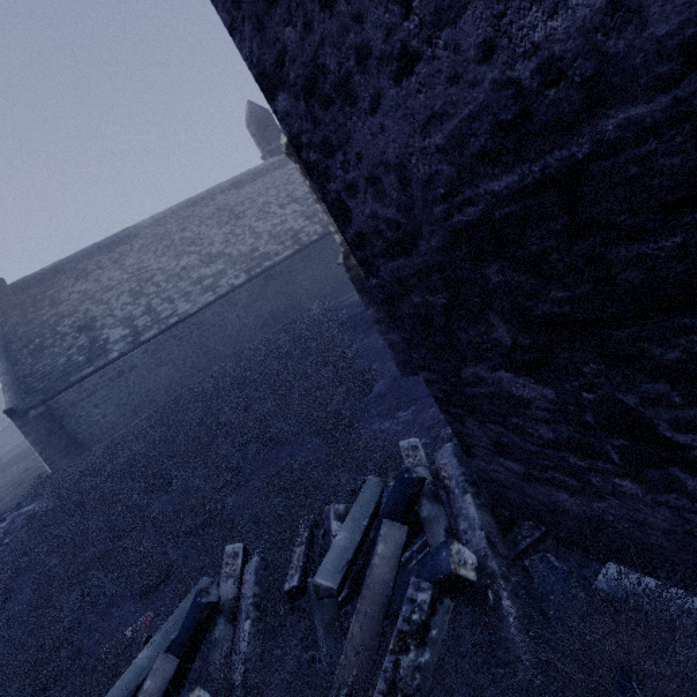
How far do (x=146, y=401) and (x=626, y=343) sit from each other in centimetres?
2092

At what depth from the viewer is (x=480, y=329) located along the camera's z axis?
2.41 metres

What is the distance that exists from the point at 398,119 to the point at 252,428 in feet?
23.7

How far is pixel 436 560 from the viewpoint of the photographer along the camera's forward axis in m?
2.83

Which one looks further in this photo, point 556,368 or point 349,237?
point 349,237

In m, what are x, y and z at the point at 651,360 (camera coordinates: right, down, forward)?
(1.17, 0.04, 1.73)

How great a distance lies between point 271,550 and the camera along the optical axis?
4.22 meters

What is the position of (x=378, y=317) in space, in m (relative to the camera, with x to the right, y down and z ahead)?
(0.46, -0.51, 6.92)

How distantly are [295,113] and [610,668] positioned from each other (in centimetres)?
337

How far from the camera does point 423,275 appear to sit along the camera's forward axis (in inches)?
99.1

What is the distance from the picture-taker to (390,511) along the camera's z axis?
3493 millimetres

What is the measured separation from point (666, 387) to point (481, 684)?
1756 millimetres

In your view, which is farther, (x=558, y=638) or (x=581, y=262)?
(x=558, y=638)

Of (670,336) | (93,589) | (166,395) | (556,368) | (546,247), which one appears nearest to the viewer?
(670,336)

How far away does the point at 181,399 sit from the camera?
1431cm

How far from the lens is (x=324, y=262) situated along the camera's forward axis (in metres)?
23.4

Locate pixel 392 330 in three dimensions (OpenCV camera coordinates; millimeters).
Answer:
(690, -291, 6882)

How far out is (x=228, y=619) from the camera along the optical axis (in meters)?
3.62

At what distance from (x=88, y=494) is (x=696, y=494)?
1148 centimetres

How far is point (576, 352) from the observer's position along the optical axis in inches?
77.9

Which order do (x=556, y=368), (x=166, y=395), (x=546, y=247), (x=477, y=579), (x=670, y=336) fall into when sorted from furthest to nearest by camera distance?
(x=166, y=395) > (x=477, y=579) > (x=556, y=368) > (x=546, y=247) > (x=670, y=336)

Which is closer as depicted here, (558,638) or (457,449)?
(558,638)

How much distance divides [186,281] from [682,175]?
2264 cm
